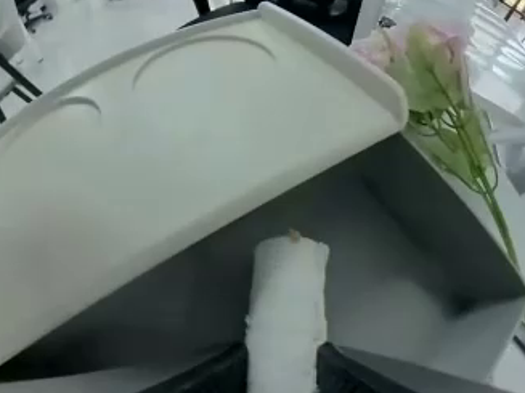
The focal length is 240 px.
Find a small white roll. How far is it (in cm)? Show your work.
Position in the image: (284, 334)
Opposite edges: (246, 335), (325, 338)
Size in the image = √((325 − 246)² + (338 − 335)²) = 79 px
Real size ≈ 3.5 cm
Distance from the camera = focal length × real size / size in the image = 240 × 3.5 / 79 = 10.6 cm
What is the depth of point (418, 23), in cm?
14.5
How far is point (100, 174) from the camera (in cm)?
9.0
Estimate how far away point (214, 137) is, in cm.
10.0
